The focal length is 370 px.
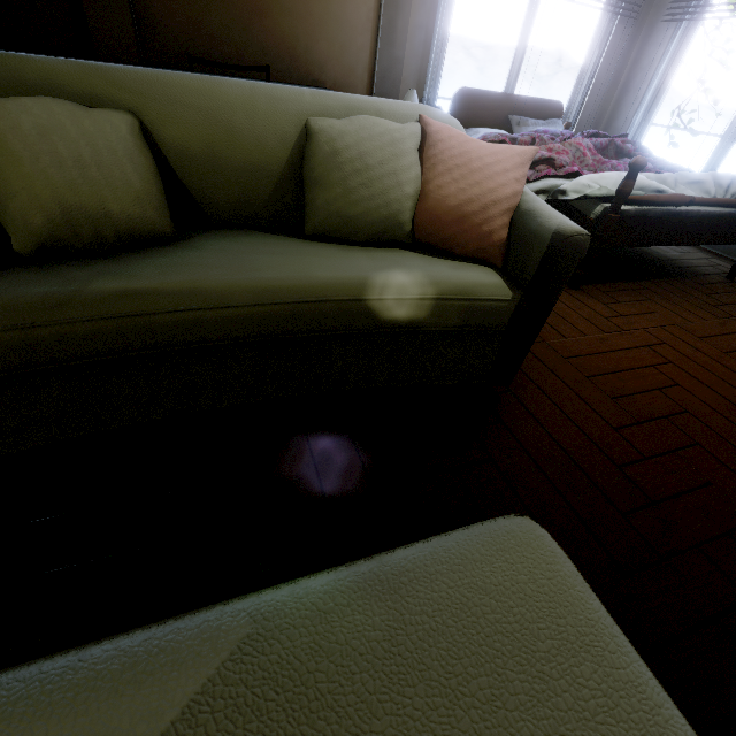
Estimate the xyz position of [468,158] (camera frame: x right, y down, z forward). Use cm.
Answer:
(34, -71, 124)

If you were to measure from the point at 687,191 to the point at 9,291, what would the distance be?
348cm

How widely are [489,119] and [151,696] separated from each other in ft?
15.6

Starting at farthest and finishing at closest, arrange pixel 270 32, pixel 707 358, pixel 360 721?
pixel 270 32 → pixel 707 358 → pixel 360 721

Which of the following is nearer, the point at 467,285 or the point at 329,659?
the point at 329,659

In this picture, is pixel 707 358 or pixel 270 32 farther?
pixel 270 32

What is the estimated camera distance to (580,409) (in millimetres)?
1485

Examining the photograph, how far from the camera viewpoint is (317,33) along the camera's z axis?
303cm

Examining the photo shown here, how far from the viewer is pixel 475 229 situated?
4.09ft

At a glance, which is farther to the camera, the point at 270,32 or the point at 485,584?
the point at 270,32

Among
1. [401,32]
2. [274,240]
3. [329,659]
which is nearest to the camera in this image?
[329,659]

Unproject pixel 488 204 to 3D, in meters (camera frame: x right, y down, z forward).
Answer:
(0.40, -0.55, 1.23)

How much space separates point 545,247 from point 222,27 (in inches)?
129

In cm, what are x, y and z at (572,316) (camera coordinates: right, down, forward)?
(117, -29, 212)

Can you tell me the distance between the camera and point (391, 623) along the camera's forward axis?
0.50 m

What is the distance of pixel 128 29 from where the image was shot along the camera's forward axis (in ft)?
8.71

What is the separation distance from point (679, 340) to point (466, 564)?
2.19 metres

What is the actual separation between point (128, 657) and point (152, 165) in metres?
1.18

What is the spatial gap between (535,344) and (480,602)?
1.54 meters

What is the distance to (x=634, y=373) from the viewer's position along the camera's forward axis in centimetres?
174

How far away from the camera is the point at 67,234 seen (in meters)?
0.94

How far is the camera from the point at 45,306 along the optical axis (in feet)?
2.68

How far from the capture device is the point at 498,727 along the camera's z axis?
431 millimetres
